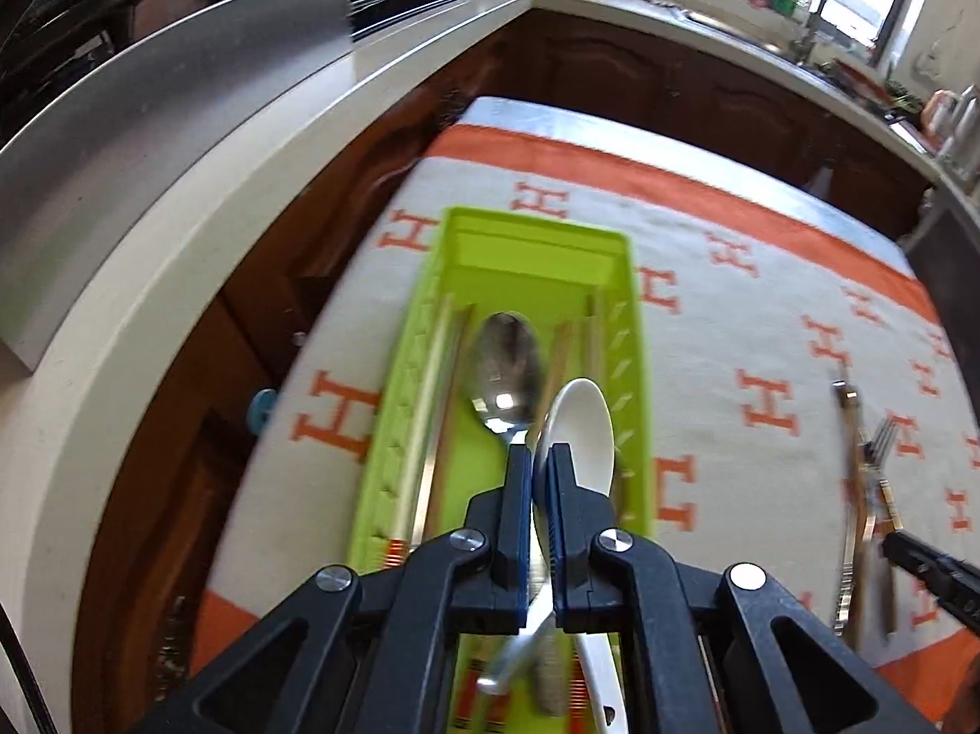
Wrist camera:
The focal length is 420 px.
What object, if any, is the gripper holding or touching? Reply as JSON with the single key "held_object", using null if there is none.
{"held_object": "white spoon"}
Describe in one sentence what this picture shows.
A black two-fingered gripper reaches over a patterned, cloth-covered table in a kitchen, where a green tray holds spoons and chopsticks and more cutlery lies to the right.
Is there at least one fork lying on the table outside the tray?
Yes, a fork lies on the cloth to the right of the tray.
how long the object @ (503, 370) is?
7cm
